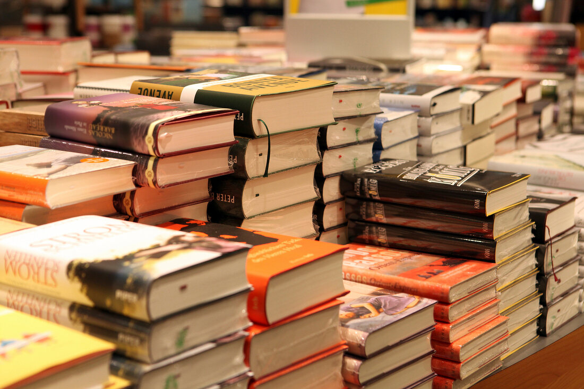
Work out how far the black book cover at (426, 184) is from the pile of hardcover books at (262, 144). Roughly is fine.
197mm.
Can you tell how far the dark book stack at (149, 149) is from the camera? Roughly is fine.
934mm.
Camera-to-orange book cover at (263, 257) range? Roughly is fine.
896mm.
If I'm looking through this camera, how far away is the hardcover book at (250, 98)? Roughly is fine.
1012mm.
Estimate how far from the lens the black book cover at (426, 184) is. Roughly is fine.
1105mm.
How far apart are the hardcover book at (250, 98) and the surface at (437, 238) in real space, point to point? Roughly is fine.
277mm.
Does the surface at (383, 325) lie farther from the camera than the surface at (305, 198)?
No.
Depth of the pile of hardcover books at (262, 144) from the viewer? Roughly is fine.
1041mm.
